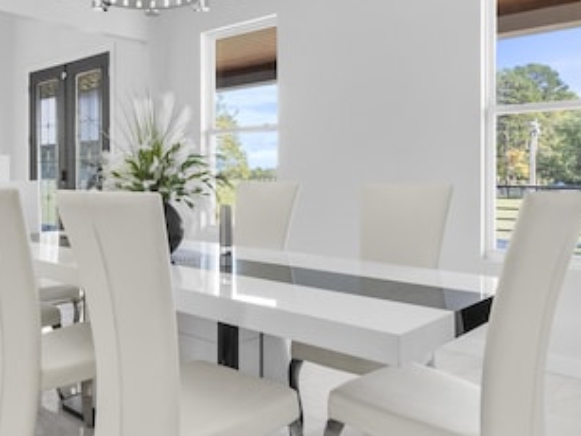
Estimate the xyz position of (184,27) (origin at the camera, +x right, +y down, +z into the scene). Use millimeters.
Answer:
(-960, -1709, 5316)

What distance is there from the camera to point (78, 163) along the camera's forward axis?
257 inches

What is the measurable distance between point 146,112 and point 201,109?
2.94 metres

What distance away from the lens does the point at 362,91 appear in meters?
4.28

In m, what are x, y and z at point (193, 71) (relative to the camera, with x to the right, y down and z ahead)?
(-0.87, -1.30, 5.28)

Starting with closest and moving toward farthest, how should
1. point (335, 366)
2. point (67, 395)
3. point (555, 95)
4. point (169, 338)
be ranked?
1. point (169, 338)
2. point (335, 366)
3. point (67, 395)
4. point (555, 95)

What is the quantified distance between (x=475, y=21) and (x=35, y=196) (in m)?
3.46

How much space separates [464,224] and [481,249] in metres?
0.17

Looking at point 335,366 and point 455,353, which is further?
point 455,353

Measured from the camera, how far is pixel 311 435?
264 centimetres

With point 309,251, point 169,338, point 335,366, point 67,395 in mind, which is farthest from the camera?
point 309,251

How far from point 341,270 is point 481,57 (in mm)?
2113

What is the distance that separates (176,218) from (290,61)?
2.41 metres

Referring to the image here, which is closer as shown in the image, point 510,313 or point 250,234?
point 510,313

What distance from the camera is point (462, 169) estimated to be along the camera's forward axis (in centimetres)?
391

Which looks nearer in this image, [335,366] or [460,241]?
[335,366]

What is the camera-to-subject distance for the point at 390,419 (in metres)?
1.68

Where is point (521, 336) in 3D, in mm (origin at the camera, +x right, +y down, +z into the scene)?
(530, 275, 1549)

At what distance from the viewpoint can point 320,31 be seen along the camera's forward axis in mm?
4454

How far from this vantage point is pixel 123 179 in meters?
2.37

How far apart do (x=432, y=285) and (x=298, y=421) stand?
0.62 meters

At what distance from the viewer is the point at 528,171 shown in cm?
383

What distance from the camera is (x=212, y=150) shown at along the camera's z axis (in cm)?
529
